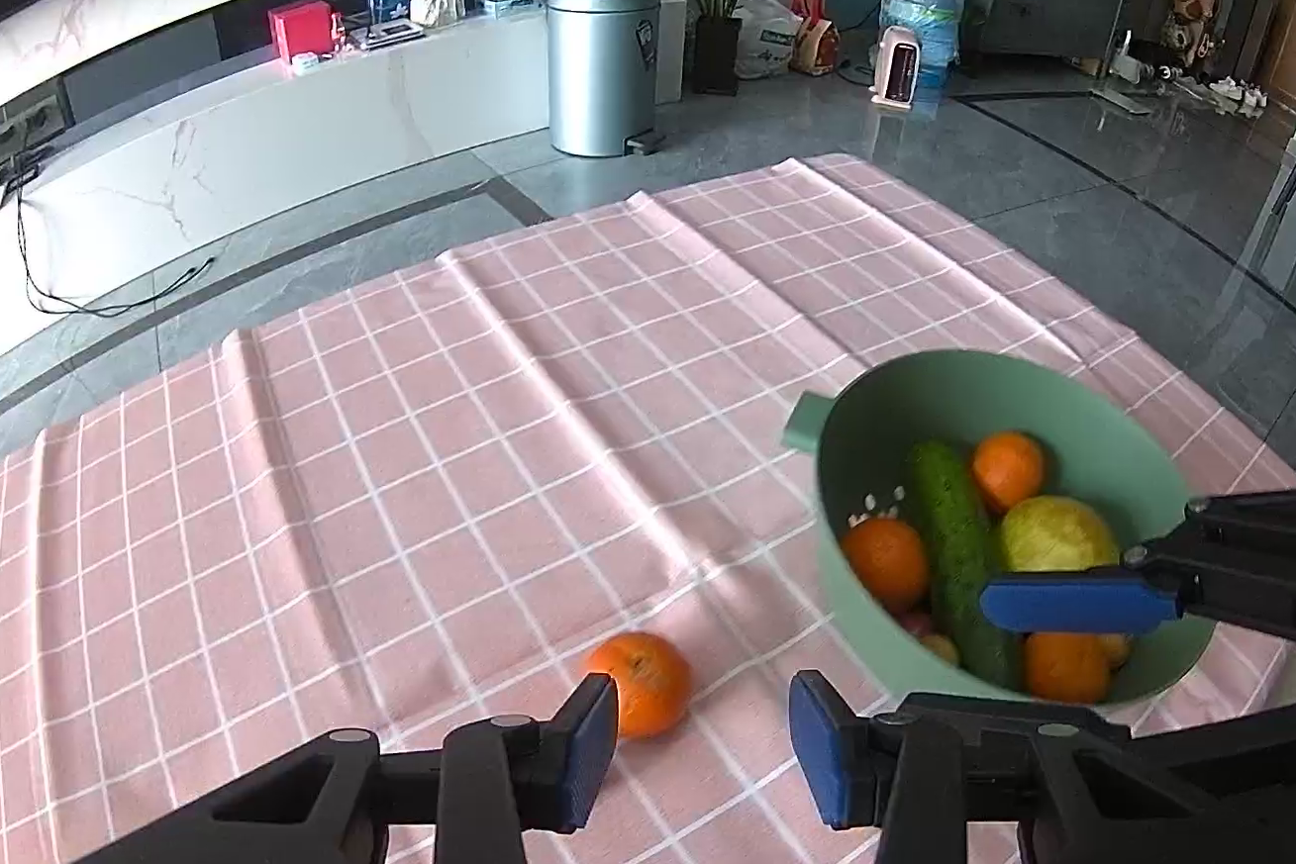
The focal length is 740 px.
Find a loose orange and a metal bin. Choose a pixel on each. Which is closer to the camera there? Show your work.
Loose orange: at (645, 685), depth ~ 27.8 cm
Metal bin: at (600, 66), depth ~ 137.6 cm
Compare the depths: 27.8 < 137.6
Closer to the camera: loose orange
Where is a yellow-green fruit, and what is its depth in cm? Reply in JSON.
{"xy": [1060, 536], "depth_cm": 30.6}
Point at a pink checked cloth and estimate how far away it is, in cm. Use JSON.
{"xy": [402, 467], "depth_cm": 38.4}
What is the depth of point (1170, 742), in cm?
11.6
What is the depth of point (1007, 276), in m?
0.562
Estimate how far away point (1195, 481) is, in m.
0.425
